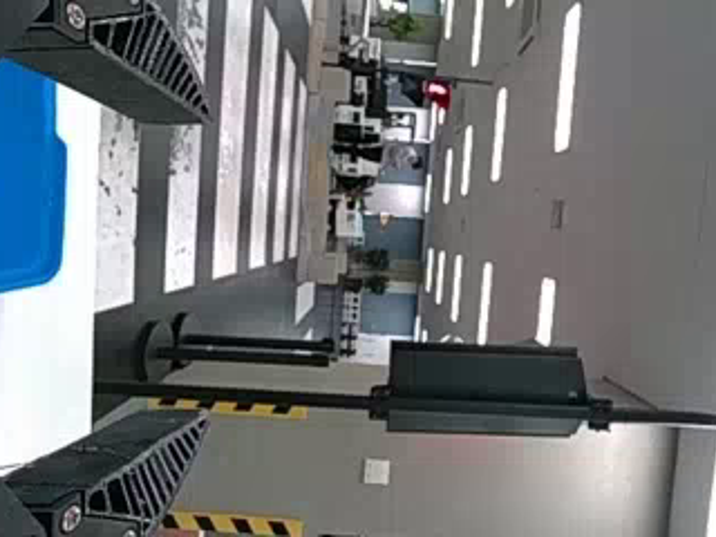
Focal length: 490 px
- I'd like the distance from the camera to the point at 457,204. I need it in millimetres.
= 8850
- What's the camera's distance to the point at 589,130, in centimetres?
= 356
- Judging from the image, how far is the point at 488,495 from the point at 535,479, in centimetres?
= 24
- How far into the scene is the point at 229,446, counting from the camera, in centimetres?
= 238
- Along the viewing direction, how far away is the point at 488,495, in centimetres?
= 234
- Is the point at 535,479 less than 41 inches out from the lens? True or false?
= False
